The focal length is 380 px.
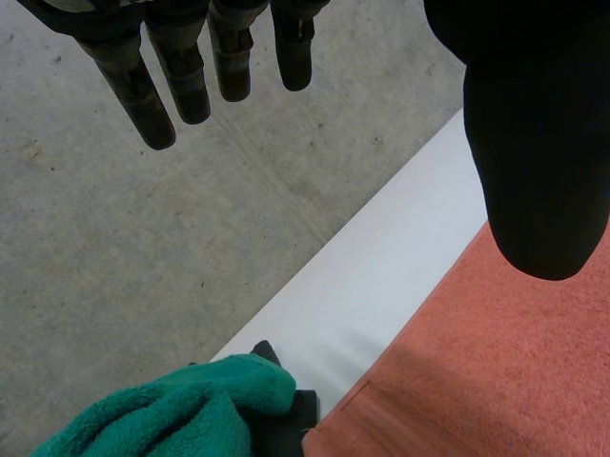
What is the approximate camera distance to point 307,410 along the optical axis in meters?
0.304

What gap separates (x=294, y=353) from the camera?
1.386 feet

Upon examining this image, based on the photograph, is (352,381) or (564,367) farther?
(352,381)

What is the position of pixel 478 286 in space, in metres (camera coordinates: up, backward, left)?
(-0.045, -0.307, -0.143)

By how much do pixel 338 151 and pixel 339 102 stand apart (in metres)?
0.094

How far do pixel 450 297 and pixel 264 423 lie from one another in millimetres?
184

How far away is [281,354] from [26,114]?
0.491 meters

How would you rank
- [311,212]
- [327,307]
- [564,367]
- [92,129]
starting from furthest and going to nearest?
1. [311,212]
2. [92,129]
3. [327,307]
4. [564,367]

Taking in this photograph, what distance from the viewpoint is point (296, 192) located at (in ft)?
2.204

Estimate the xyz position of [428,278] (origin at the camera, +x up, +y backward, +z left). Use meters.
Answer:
(-0.046, -0.364, -0.119)

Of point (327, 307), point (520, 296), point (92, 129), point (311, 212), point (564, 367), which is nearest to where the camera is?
point (564, 367)

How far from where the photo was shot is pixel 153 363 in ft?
1.922

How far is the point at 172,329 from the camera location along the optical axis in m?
0.595

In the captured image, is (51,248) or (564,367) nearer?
(564,367)

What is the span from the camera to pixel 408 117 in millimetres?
758

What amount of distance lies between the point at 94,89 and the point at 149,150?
117 millimetres

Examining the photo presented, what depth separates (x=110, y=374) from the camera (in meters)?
0.563

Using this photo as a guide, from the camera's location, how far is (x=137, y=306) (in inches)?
22.75

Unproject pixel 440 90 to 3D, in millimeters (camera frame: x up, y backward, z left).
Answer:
(298, -787, -285)

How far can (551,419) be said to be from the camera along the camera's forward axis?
0.190 metres

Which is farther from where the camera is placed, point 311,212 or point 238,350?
point 311,212

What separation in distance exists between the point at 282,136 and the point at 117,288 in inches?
14.48

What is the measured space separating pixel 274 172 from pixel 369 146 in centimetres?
20.0
